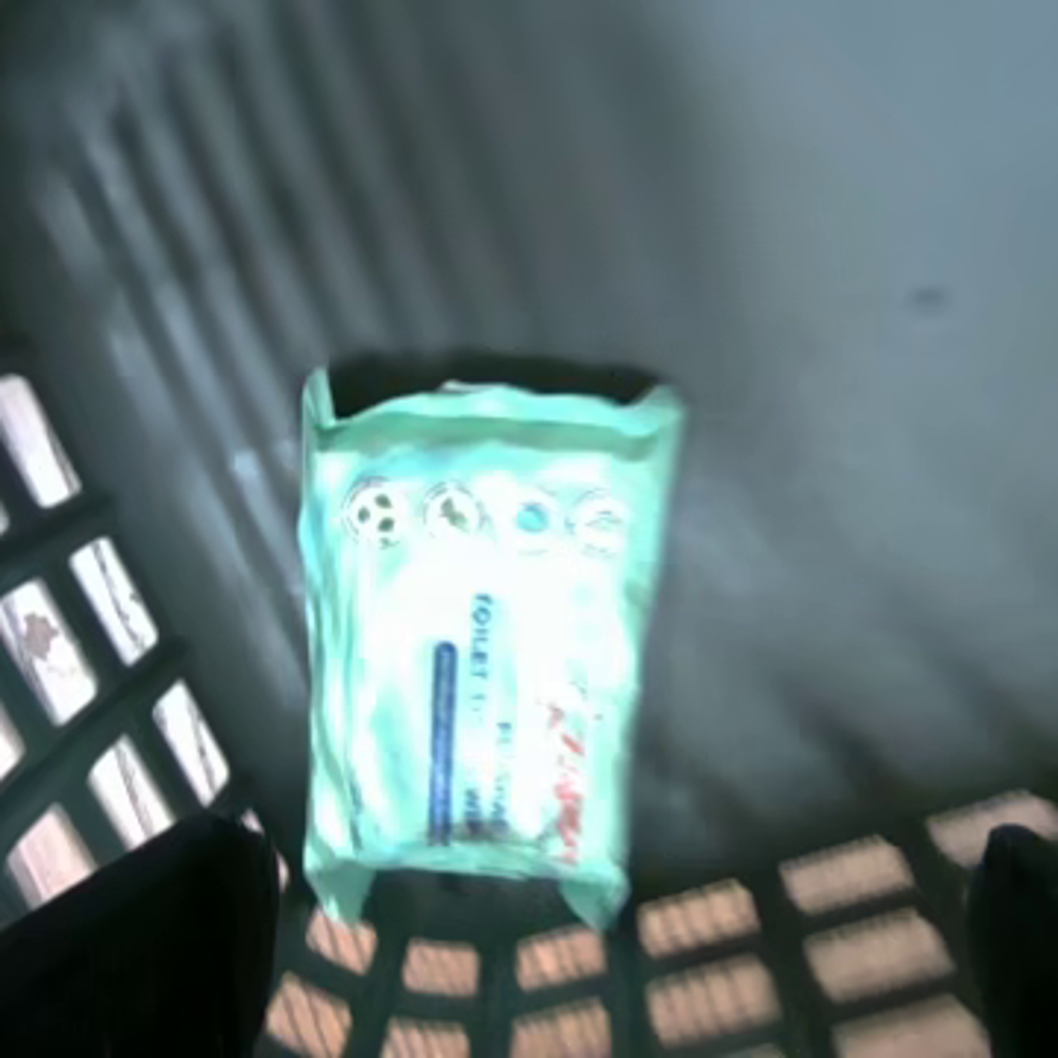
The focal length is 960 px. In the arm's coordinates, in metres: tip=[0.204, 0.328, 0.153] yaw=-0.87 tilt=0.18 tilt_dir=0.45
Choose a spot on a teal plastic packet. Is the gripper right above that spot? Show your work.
Teal plastic packet: at (483, 486)
Spot straight below the gripper: (588, 541)
Offset right in the picture ≈ -0.022 m
Offset up in the picture ≈ 0.012 m
Picture right, in the arm's axes = (cos(yaw), sin(yaw)) = (cos(-0.87), sin(-0.87)) = (0.645, -0.764)
Picture up, in the arm's axes = (-sin(yaw), cos(yaw)) = (0.764, 0.645)
Move = offset right * picture right + offset up * picture up = -0.022 * (0.645, -0.764) + 0.012 * (0.764, 0.645) = (-0.005, 0.025) m
Goal = tip + move = (0.204, 0.328) + (-0.005, 0.025) = (0.199, 0.353) m
Length of the move = sqrt((-0.005)^2 + 0.025^2) = 0.025 m
Lined up (within 0.02 m)? 0.025 >= 0.02, so no
